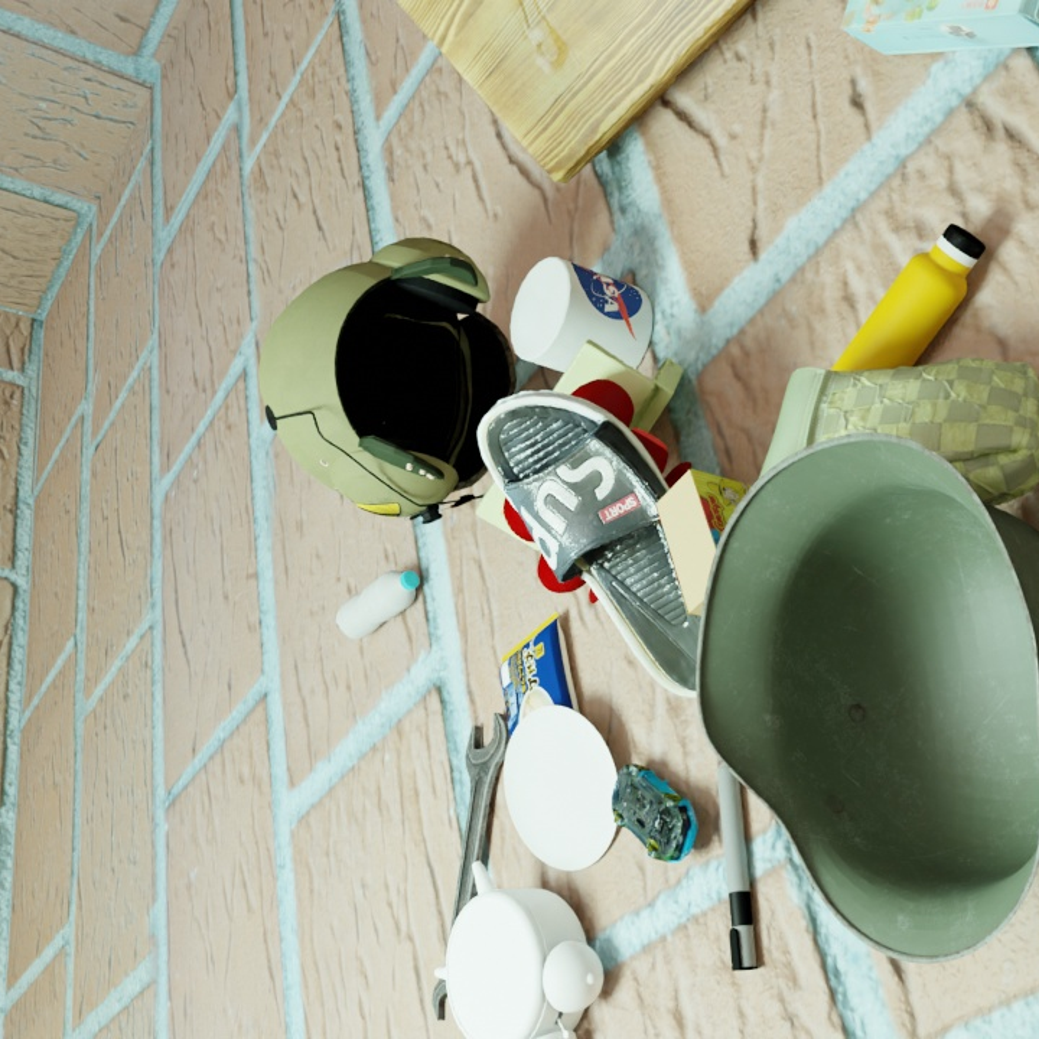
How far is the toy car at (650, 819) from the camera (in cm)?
99.3
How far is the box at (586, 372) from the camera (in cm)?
110.6
